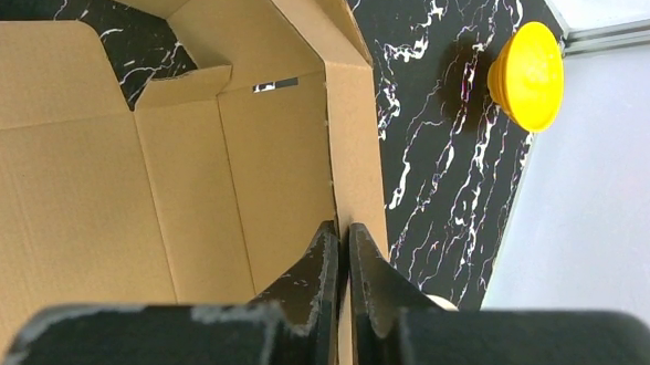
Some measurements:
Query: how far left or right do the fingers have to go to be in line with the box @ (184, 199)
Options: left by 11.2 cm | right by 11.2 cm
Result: left by 11.2 cm
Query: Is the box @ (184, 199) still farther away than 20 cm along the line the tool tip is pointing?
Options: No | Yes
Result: No
